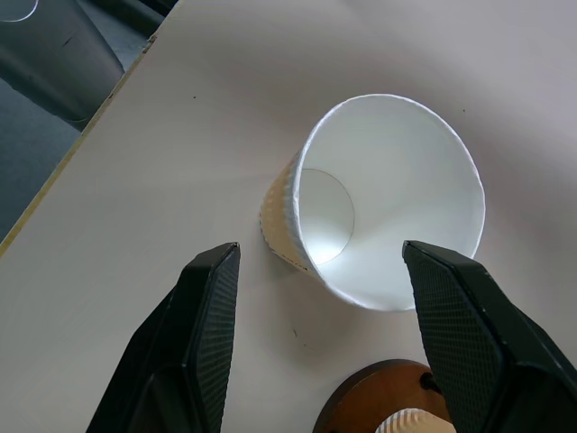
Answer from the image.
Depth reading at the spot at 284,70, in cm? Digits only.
20.3
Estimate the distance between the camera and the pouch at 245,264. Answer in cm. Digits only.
Not visible
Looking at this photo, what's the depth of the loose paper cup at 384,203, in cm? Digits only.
18.0
